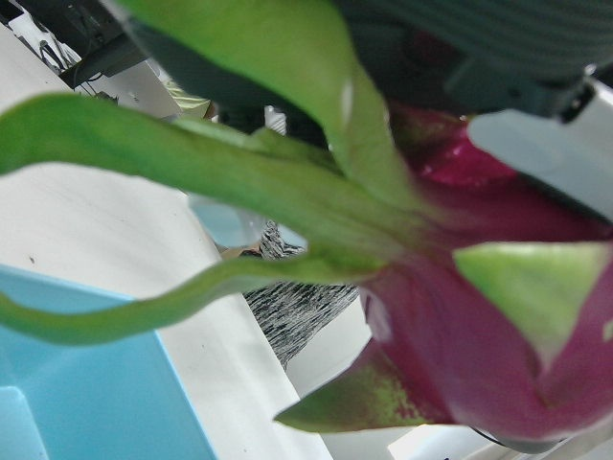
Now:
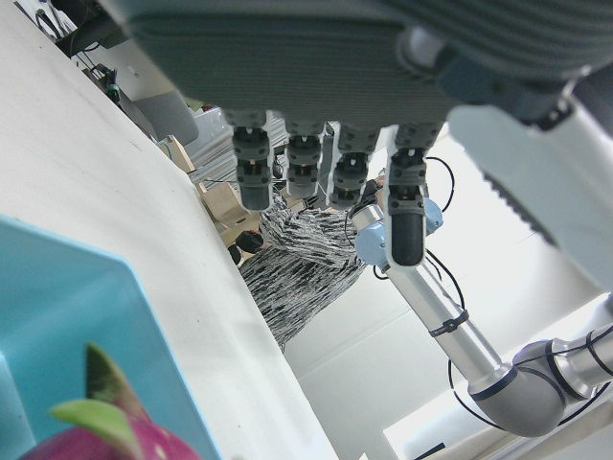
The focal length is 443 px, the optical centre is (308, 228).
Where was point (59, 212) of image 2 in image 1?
[69, 246]
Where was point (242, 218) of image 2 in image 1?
hidden
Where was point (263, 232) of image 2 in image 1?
[264, 251]
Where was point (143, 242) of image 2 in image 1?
[148, 270]
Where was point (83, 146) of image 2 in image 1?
[89, 177]
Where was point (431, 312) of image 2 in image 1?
hidden
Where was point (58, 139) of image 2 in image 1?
[66, 173]
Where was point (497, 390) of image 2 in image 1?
hidden
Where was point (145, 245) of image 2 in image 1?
[150, 273]
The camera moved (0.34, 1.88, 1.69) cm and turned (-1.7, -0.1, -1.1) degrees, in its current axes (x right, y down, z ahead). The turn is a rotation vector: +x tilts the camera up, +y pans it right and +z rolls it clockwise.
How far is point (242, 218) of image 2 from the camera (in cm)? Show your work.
In image 1: hidden, so can't triangulate
Depth by eye ≈ 156.8 cm
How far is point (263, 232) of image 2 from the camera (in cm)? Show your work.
In image 1: (264, 251)
Lens distortion: small
Corrected for the turn = (264, 251) rotated by (1.7, 0.1, 1.1) degrees = (265, 237)
Shift in y = 237 - 232 = 5 px, too small to triangulate
Depth by eye ≈ 150.7 cm
